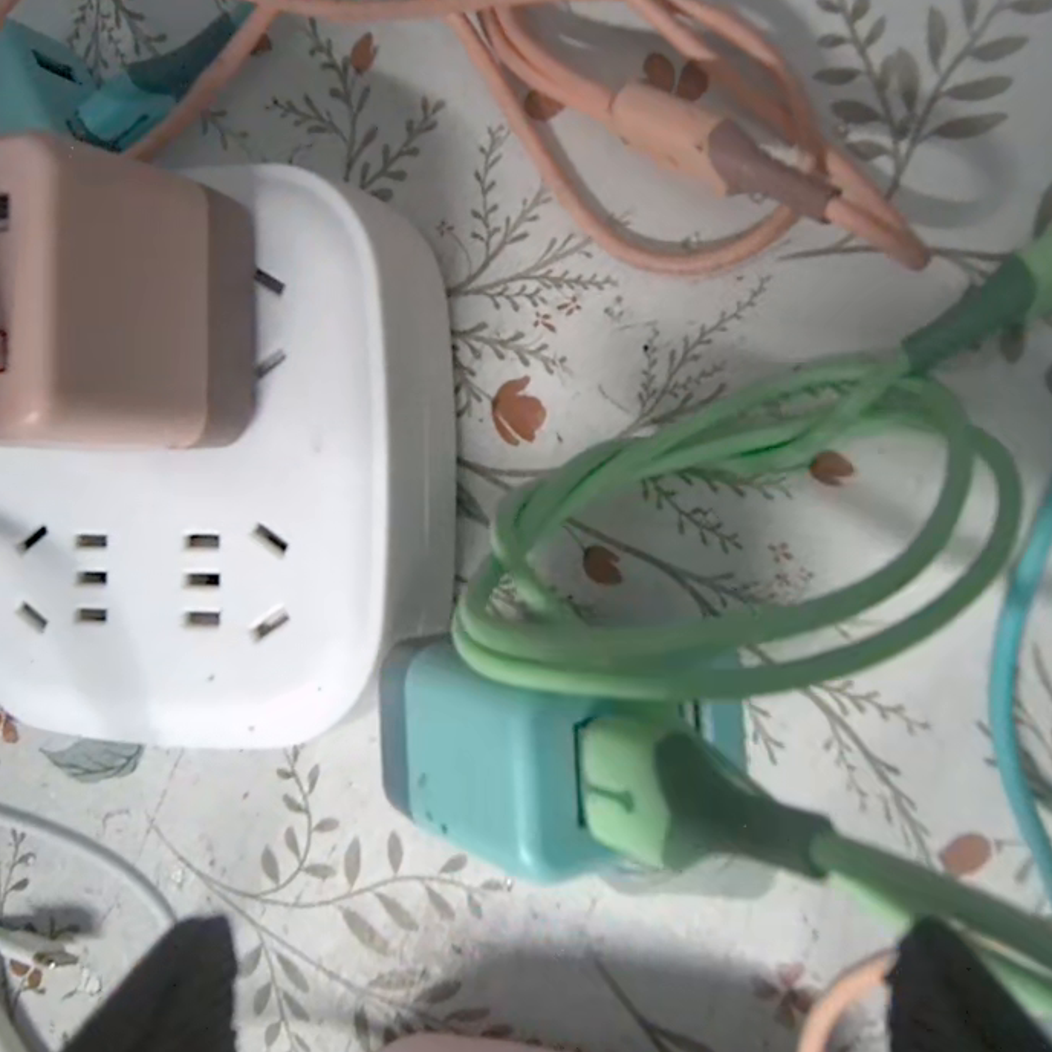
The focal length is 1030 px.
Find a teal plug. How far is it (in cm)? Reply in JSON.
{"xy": [477, 745], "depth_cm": 14.0}
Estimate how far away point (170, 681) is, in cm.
18.3
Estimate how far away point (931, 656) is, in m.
0.17
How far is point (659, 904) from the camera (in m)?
0.18
